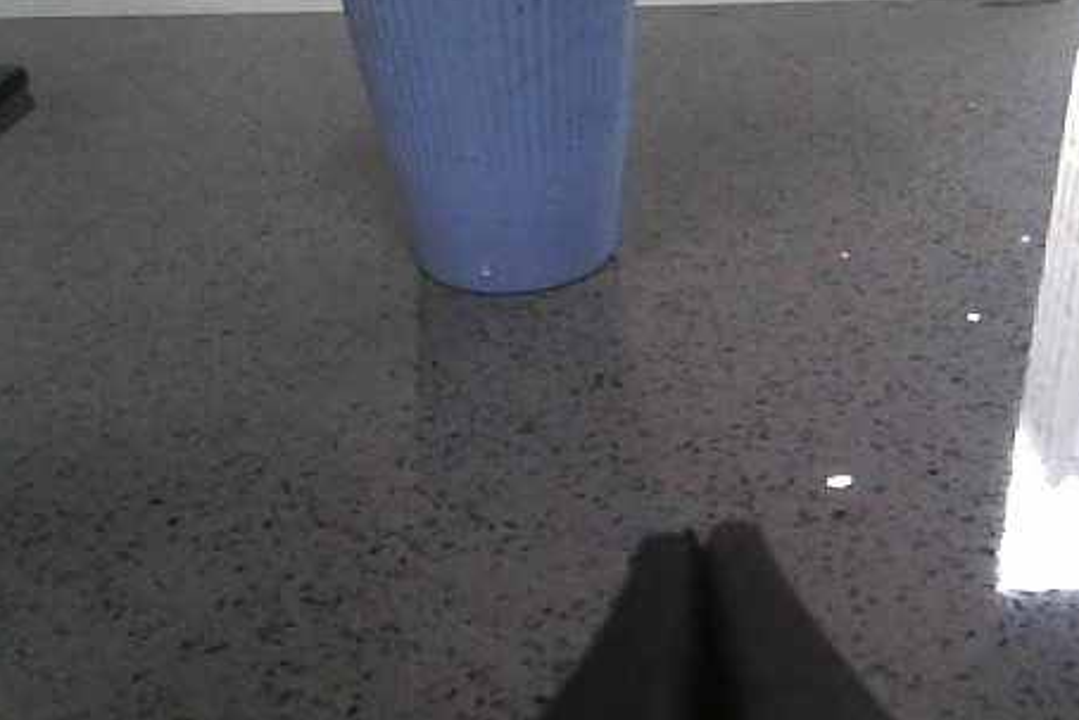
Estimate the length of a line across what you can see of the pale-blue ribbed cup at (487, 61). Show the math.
Physical size ≈ 6.6 cm
Endpoints: (357, 61), (633, 61)
Size in the image = 633 − 357 = 276 px
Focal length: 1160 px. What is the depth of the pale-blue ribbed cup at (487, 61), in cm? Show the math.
Depth = focal length × physical size / size in the image = 1160 × 6.6 / 276 = 27.7 cm
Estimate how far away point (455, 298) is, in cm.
30.4
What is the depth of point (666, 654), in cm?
8.8
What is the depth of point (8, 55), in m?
0.49
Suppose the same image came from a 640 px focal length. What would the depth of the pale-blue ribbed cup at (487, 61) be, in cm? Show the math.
Depth = focal length × physical size / size in the image = 640 × 6.6 / 276 = 15.3 cm
